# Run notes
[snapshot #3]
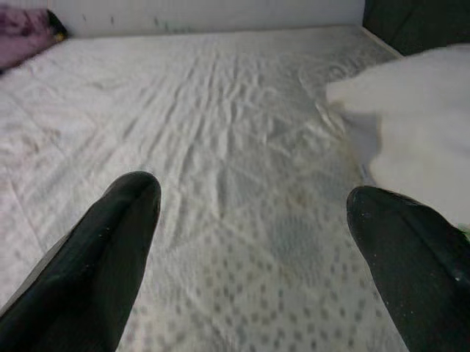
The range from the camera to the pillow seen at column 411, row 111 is 0.365 meters.
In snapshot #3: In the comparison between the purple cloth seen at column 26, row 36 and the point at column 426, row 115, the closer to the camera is the point at column 426, row 115.
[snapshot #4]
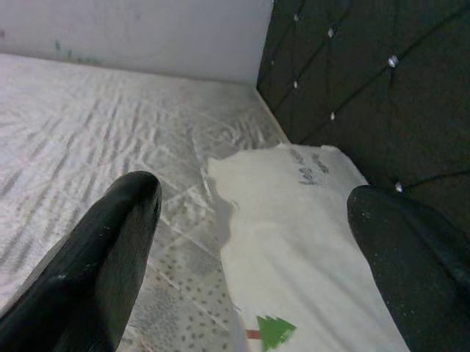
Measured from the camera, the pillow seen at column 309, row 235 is 0.423 meters away.
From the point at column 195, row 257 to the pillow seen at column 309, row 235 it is 0.237 meters.
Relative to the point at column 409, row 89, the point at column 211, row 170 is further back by 0.146 meters.
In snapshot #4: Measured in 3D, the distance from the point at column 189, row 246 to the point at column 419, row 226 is 0.538 meters.
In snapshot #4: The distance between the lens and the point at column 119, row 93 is 1.070 meters.
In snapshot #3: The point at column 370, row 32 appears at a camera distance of 1.101 meters.
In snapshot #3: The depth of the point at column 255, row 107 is 0.680 meters.
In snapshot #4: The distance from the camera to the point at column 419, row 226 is 0.073 meters.
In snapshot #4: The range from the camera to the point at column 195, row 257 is 0.557 meters.
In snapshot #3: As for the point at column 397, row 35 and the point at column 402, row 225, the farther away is the point at column 397, row 35.
